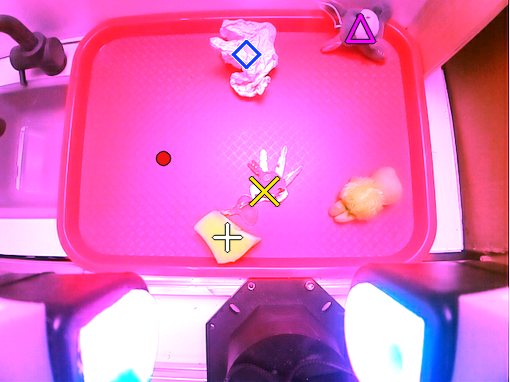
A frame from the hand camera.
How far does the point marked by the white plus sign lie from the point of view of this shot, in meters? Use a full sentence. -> Measured from the camera, the point marked by the white plus sign is 0.261 m away.
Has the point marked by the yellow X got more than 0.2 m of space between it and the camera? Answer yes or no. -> Yes.
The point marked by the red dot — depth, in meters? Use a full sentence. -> The distance from the camera to the point marked by the red dot comes out to 0.293 m.
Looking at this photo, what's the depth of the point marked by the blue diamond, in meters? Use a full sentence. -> The depth of the point marked by the blue diamond is 0.274 m.
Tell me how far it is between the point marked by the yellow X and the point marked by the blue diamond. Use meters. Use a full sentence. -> As the crow flies, the point marked by the yellow X to the point marked by the blue diamond is 0.147 m.
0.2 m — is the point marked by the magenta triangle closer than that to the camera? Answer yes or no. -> No.
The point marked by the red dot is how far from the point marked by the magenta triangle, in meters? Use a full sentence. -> The point marked by the red dot lies at a distance from the point marked by the magenta triangle of about 0.254 m.
